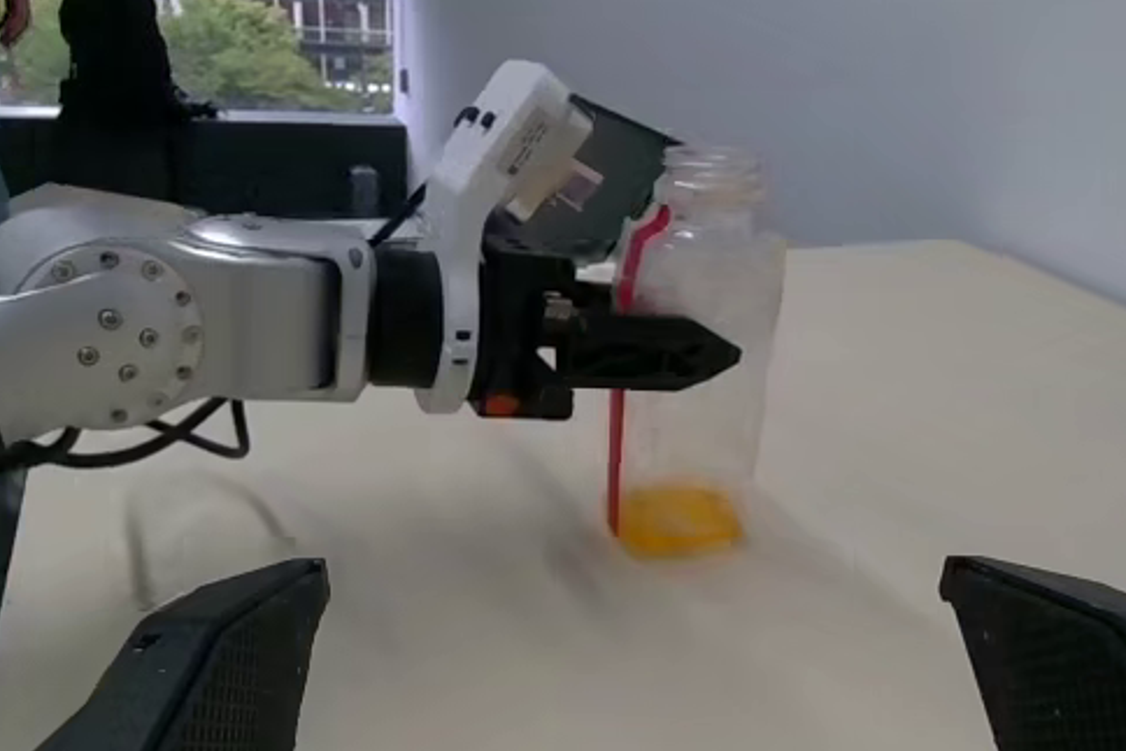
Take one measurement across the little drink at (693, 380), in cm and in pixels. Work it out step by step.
Physical size ≈ 16.9 cm
Opposite edges: (680, 557), (711, 149)
Apparent size = sqrt((711 - 680)^2 + (557 - 149)^2) = 409 px
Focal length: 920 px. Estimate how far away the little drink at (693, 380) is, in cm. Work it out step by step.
Depth = focal length * physical size / apparent size = 920 * 16.9 / 409 = 38.0 cm
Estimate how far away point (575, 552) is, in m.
0.394
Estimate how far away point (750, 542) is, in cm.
41.0
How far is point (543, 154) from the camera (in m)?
0.325
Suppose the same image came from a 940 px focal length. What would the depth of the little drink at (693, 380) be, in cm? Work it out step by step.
Depth = focal length * physical size / apparent size = 940 * 16.9 / 409 = 38.8 cm
